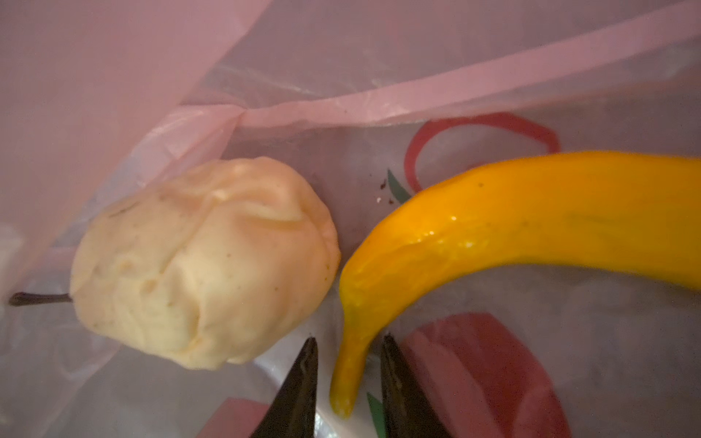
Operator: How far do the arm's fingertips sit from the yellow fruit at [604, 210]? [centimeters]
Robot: 8.8
